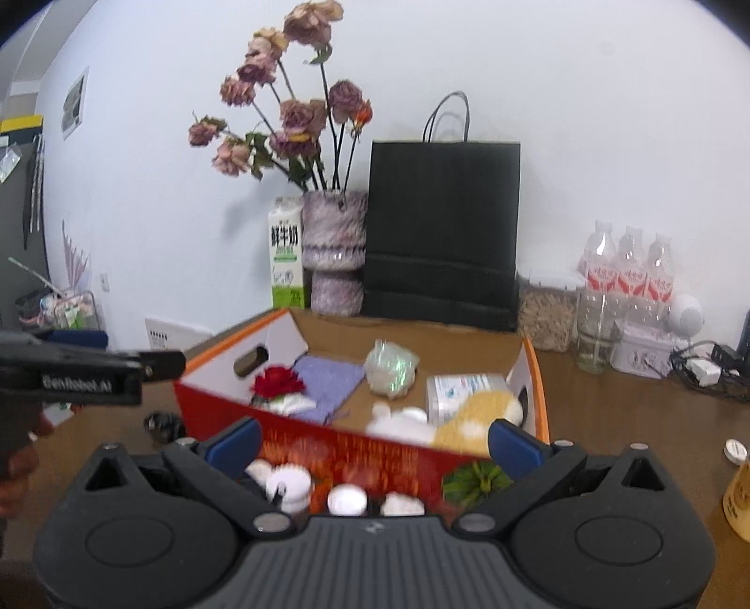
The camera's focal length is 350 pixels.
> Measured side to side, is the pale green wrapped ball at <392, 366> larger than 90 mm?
No.
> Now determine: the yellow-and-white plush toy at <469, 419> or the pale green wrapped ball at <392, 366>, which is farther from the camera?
The pale green wrapped ball.
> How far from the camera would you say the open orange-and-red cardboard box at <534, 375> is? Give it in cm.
30.9 cm.
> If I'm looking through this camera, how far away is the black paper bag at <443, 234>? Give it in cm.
53.7 cm.
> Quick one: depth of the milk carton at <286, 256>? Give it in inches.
26.9 in.
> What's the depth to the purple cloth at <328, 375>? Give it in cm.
44.1 cm.
